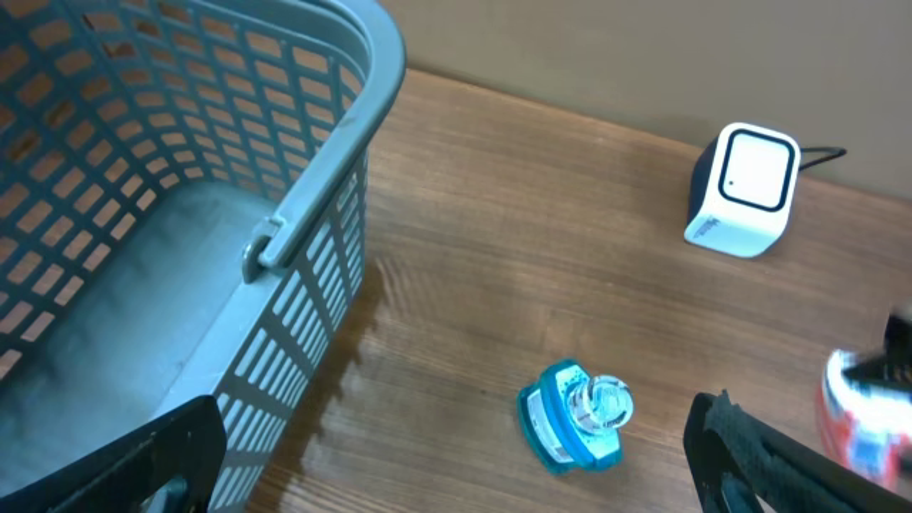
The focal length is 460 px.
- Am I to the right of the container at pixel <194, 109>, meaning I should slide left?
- Yes.
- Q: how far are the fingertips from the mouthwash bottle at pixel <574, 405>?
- 0.227 metres.
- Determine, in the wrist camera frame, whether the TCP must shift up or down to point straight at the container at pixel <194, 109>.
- Up.
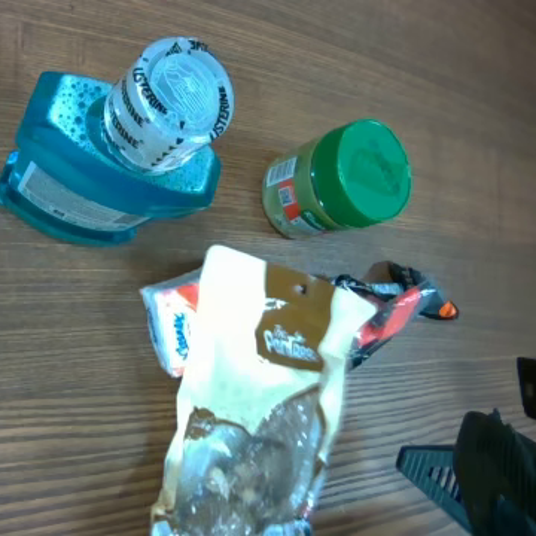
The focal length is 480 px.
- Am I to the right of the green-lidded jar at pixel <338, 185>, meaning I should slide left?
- No.
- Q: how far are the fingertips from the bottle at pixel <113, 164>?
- 0.101 metres.
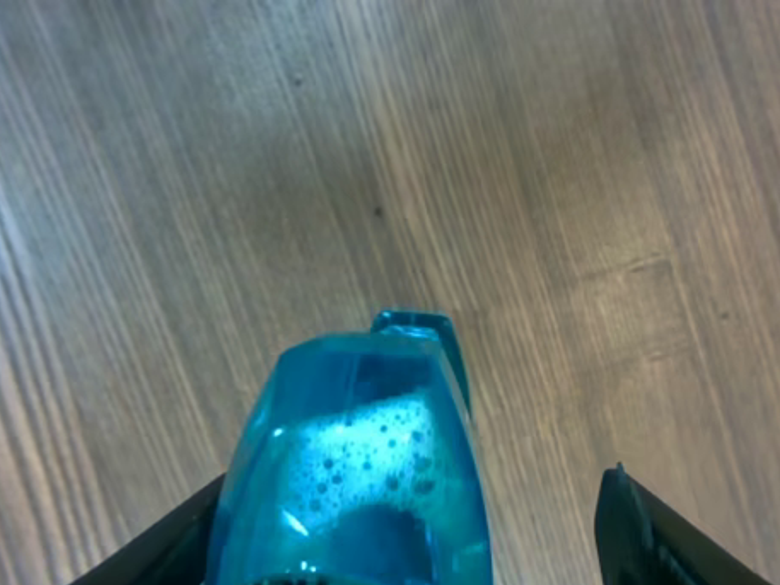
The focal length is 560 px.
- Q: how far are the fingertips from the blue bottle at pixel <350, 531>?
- 0.024 metres.
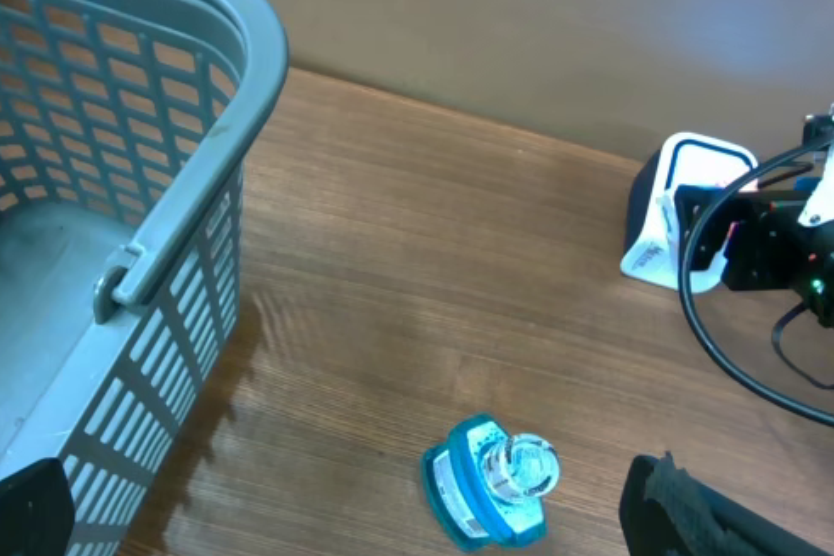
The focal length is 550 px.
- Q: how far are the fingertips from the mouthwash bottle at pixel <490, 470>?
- 0.227 metres.
